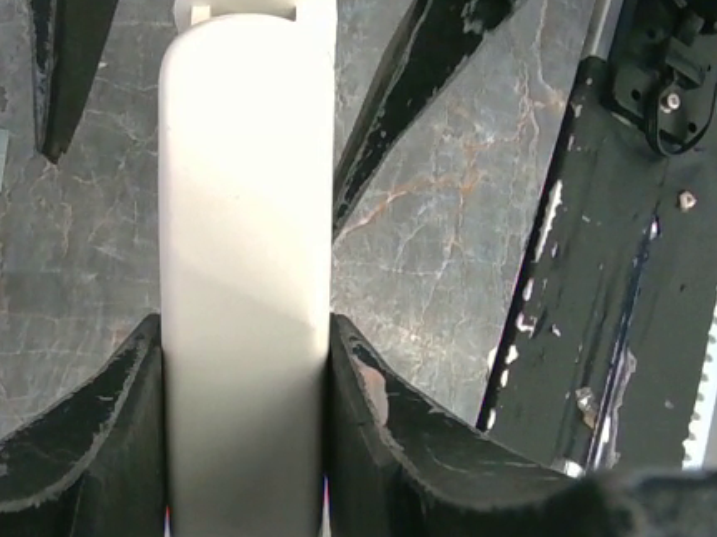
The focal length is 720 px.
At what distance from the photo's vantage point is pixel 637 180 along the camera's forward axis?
409 millimetres

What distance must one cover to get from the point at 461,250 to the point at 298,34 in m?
0.258

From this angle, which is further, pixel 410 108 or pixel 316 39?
pixel 410 108

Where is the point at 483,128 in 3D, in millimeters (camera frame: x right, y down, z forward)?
(62, -71, 374)

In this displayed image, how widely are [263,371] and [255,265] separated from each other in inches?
0.70

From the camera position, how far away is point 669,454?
393 mm

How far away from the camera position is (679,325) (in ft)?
1.336

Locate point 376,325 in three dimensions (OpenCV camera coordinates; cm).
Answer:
(0.7, 2.6, 33.7)

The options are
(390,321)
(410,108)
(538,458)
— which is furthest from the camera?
(538,458)

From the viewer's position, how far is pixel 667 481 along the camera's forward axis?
0.036 m

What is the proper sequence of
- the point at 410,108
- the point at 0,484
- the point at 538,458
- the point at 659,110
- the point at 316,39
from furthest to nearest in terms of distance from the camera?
the point at 659,110
the point at 538,458
the point at 410,108
the point at 316,39
the point at 0,484

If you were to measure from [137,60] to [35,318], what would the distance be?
11.9 centimetres

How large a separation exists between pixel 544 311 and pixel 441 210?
7.4cm

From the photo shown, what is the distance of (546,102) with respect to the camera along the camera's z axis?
39.2 cm

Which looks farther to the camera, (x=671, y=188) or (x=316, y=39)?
(x=671, y=188)

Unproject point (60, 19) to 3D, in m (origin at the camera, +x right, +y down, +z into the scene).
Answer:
(-0.070, -0.059, 0.158)

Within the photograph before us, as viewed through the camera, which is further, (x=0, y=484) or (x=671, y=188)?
(x=671, y=188)

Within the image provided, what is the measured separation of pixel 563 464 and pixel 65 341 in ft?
0.797

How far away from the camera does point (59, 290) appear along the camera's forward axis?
279 millimetres

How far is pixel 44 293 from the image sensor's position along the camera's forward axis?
0.277 meters

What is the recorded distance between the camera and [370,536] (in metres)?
0.093

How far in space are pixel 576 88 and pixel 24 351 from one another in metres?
0.309

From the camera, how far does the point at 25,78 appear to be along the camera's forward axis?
0.281 meters
